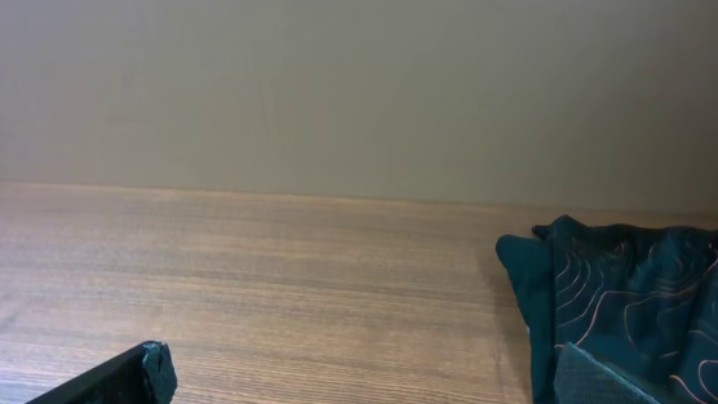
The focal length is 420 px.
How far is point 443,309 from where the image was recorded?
1.315 feet

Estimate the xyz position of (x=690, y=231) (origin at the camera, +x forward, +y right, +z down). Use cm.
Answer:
(45.4, 36.7, 3.3)

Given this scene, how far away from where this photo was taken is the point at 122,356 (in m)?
0.08

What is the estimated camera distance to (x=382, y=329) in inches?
14.74

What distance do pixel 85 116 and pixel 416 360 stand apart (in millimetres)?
605

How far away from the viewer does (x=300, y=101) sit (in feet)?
1.91

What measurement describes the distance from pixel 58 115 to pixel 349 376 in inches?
24.06

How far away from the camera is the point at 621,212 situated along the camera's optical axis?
58.8cm

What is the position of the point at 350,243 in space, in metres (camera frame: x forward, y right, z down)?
(0.516, -0.010, 0.051)

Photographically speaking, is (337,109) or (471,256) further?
(337,109)

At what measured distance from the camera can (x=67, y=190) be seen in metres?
0.67

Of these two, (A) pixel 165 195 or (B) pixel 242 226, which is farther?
(A) pixel 165 195

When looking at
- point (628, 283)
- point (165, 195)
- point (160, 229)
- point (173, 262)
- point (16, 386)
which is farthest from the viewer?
point (165, 195)

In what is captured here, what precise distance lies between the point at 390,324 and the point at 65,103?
59.1 centimetres

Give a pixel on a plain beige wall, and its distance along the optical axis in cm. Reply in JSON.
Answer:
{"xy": [342, 84], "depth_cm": 56.5}

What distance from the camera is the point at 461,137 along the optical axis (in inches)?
22.68

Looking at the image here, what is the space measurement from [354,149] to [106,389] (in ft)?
1.78

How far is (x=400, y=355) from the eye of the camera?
13.57 inches
